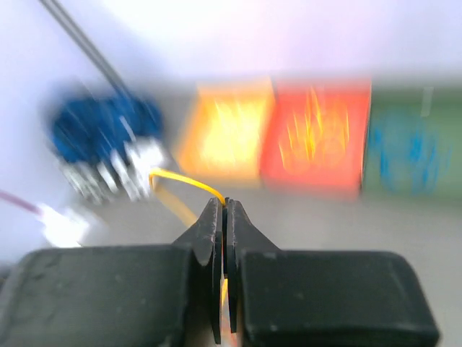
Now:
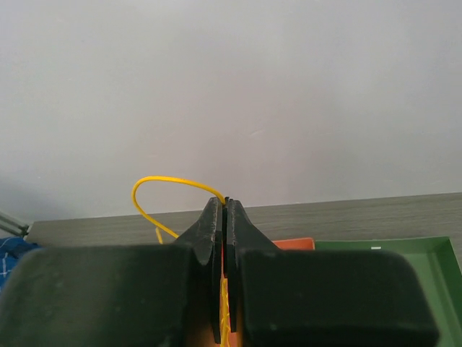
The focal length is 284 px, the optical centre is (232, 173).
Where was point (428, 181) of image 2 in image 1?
out of view
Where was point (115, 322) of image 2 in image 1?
on the gripper
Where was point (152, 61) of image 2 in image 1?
out of view
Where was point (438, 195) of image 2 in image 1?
out of view
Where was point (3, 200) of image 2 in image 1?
[118, 52]
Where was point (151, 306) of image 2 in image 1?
on the gripper
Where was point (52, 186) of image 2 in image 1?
[159, 34]
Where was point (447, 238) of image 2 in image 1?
out of view
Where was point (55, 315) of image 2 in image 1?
on the gripper
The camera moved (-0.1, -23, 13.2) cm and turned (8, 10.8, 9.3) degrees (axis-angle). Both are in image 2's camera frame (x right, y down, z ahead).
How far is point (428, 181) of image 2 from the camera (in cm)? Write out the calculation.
In image 1: out of view, so can't triangulate
Depth by eye ≈ 45.5 cm
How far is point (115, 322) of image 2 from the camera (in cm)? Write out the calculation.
In image 1: it moves with the camera, so can't triangulate
Depth by eye ≈ 2.9 cm
